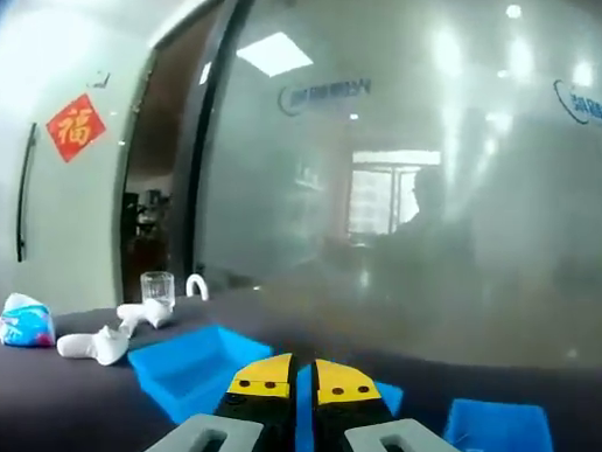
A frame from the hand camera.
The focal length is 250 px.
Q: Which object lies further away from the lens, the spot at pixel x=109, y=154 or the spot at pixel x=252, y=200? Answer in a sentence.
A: The spot at pixel x=109, y=154 lies farther out.
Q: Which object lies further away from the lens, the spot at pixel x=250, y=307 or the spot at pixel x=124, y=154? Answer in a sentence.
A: The spot at pixel x=124, y=154 lies farther out.
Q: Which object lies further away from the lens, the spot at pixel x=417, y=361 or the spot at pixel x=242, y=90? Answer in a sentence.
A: The spot at pixel x=242, y=90 lies farther out.
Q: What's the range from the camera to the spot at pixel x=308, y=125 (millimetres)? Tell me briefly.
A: About 515 mm.
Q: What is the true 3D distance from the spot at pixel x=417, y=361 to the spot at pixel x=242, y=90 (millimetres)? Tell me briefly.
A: approx 792 mm
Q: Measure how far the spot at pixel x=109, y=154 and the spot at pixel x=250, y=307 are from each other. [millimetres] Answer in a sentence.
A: My estimate is 1342 mm.
